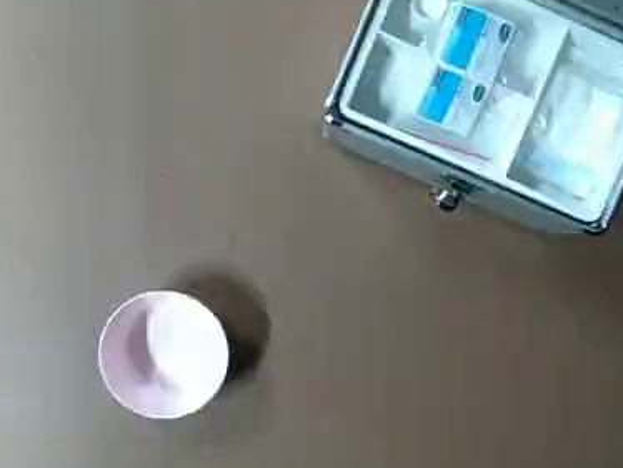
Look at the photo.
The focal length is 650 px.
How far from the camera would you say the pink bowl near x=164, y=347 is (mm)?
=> Approximately 635 millimeters.
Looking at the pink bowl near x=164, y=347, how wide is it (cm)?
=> Around 12.2 centimeters, I'd say.
